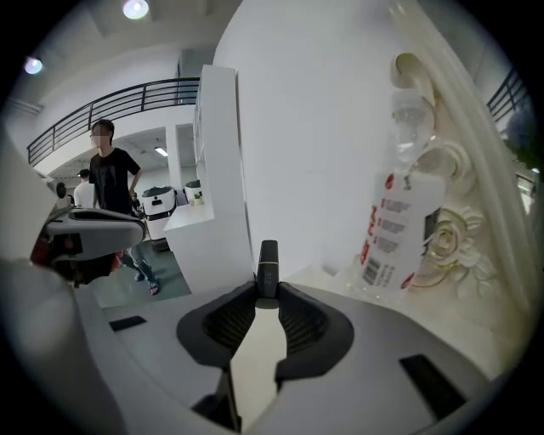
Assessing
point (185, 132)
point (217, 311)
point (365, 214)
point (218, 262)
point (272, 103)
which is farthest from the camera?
point (185, 132)

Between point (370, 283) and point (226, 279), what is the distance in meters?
1.13

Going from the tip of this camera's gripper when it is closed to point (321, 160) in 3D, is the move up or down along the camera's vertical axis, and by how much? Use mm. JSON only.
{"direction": "up", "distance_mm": 217}

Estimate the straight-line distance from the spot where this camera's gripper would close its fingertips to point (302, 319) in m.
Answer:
0.05

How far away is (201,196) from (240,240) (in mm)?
854

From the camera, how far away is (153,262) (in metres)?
1.53

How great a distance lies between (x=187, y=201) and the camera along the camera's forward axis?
6.337ft

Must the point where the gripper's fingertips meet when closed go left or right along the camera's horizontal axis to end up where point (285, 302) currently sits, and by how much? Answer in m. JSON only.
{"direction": "right", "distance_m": 0.020}

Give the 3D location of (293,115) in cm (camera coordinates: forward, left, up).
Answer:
(34.6, -8.0, 34.3)

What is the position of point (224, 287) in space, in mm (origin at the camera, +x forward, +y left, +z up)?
(1043, 398, -598)

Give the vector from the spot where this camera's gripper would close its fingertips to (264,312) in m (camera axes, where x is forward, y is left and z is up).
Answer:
(0.116, 0.002, -0.128)

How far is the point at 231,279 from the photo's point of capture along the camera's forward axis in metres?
1.05

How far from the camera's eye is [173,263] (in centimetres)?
153.6

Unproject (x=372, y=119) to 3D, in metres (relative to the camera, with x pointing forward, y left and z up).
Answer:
(0.169, -0.201, 0.198)

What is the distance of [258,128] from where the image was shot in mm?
557

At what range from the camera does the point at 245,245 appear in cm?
103.3

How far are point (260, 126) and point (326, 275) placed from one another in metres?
0.68

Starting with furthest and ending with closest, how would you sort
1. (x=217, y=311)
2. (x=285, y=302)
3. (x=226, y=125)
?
(x=226, y=125) → (x=285, y=302) → (x=217, y=311)

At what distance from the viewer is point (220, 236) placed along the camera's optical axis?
2.979ft

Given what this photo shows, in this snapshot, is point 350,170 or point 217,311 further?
point 350,170

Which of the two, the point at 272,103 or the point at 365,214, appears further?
the point at 272,103

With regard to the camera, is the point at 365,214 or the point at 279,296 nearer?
the point at 279,296

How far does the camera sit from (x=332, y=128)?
0.25 metres

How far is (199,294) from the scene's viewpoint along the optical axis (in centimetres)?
93.9

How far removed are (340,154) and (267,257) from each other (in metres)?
0.29

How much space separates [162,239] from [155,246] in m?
0.20

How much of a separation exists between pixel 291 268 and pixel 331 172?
0.44m
